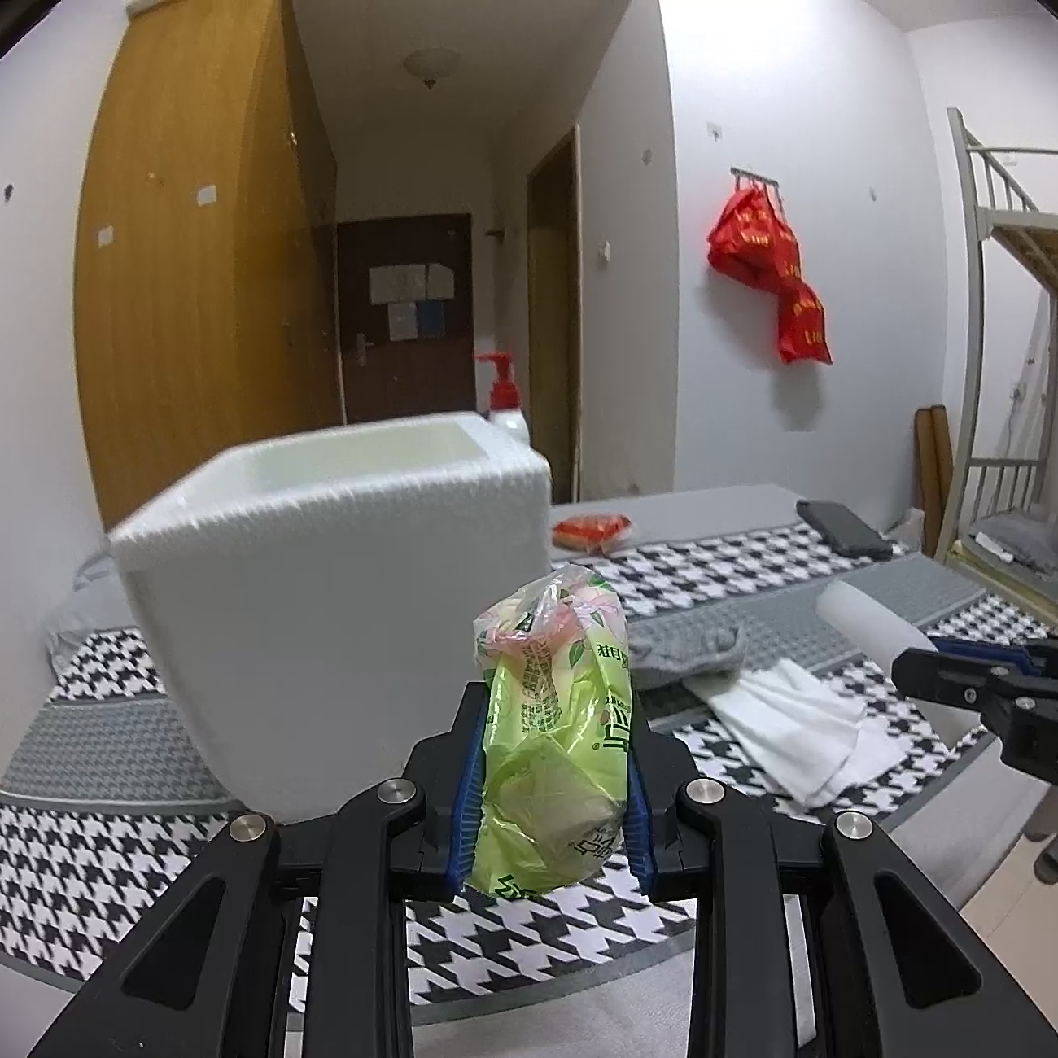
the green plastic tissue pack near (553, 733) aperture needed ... 2.9 cm
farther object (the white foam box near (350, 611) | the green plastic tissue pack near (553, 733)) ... the white foam box
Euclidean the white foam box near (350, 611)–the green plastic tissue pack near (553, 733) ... 10.7 cm
